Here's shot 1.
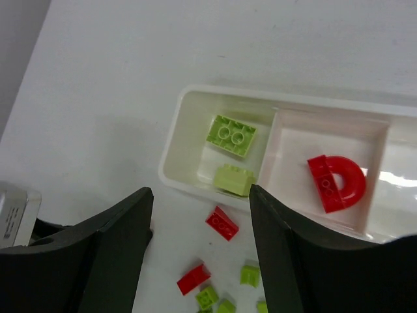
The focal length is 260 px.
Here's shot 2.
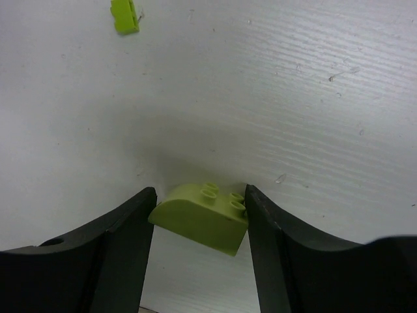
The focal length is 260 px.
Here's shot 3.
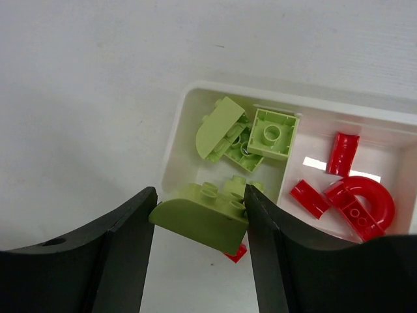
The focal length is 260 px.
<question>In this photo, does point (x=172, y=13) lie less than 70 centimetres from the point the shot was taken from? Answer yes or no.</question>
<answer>yes</answer>
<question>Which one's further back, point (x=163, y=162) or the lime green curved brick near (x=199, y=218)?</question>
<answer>point (x=163, y=162)</answer>
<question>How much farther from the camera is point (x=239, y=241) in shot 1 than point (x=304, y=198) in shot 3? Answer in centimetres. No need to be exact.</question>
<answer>5 centimetres</answer>
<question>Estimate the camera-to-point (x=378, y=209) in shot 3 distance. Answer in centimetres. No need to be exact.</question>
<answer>about 19 centimetres</answer>
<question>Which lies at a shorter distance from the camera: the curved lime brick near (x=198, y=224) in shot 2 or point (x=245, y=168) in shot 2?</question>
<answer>the curved lime brick near (x=198, y=224) in shot 2</answer>
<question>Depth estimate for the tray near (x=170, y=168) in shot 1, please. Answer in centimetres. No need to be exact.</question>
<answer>about 25 centimetres</answer>
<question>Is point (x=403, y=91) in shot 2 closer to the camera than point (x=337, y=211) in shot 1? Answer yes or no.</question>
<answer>yes</answer>
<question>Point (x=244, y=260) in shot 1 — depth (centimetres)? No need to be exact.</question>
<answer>about 26 centimetres</answer>
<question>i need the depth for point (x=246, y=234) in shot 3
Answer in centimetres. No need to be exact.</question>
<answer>about 24 centimetres</answer>
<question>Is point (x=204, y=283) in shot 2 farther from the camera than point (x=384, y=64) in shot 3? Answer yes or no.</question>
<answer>no</answer>
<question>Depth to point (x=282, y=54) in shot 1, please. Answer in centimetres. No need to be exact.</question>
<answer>about 28 centimetres</answer>
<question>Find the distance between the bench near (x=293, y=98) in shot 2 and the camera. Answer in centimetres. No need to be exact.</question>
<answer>about 14 centimetres</answer>
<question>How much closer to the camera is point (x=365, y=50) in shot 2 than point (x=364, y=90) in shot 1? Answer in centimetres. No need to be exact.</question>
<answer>11 centimetres</answer>
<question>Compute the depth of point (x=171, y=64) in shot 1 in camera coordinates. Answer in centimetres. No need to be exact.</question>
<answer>about 34 centimetres</answer>
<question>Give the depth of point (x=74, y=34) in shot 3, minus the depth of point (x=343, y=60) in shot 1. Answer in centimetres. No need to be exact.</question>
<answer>7 centimetres</answer>
